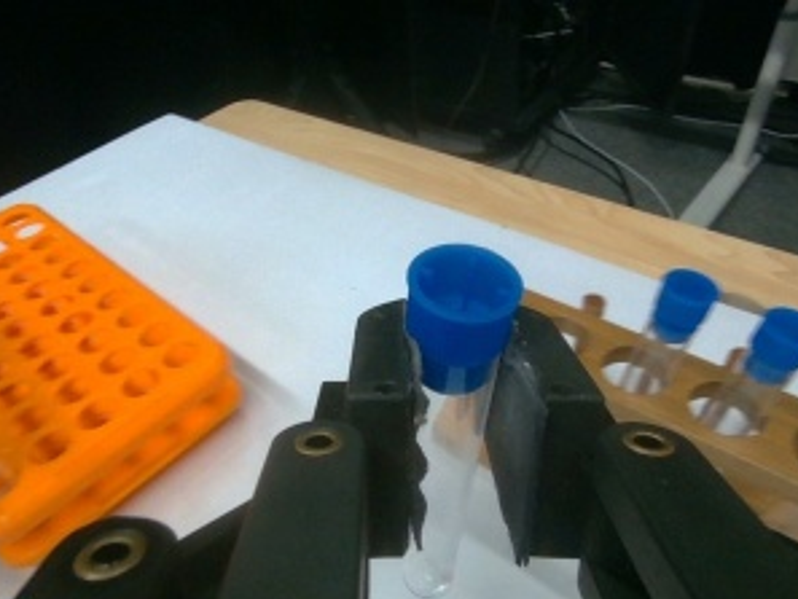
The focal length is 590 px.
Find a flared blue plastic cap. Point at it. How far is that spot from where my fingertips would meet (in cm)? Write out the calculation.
Where the fingertips would meet: at (437, 355), depth ≈ 11.2 cm
Flared blue plastic cap: at (686, 296), depth ≈ 16.9 cm
Forward = object depth - fingertip depth = 16.9 - 11.2 = 5.7 cm
Right of the fingertips ≈ 7.7 cm
Down from the fingertips ≈ -1.4 cm
Total distance = sqrt(forward^2 + right^2 + down^2) = sqrt(5.7^2 + 7.7^2 + (-1.4)^2) = 9.7 cm
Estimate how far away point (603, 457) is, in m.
0.07
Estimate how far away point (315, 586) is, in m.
0.05
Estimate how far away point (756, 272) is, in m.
0.39
